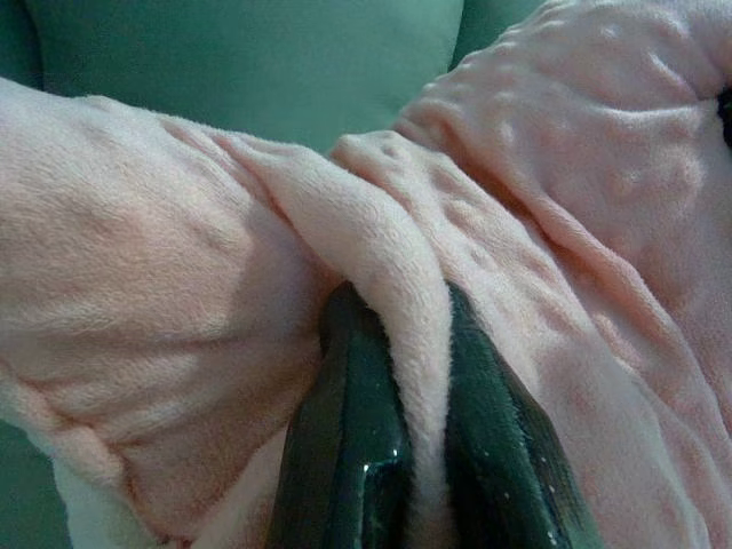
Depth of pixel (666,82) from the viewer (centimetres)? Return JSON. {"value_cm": 13.6}
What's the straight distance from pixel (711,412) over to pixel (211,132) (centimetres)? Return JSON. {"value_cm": 13.6}
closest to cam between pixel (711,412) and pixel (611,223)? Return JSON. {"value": "pixel (711,412)"}
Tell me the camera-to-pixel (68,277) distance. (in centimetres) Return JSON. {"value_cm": 7.6}
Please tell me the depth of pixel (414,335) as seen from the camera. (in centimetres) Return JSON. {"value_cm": 6.6}
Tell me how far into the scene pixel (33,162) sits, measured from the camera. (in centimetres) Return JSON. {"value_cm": 7.3}
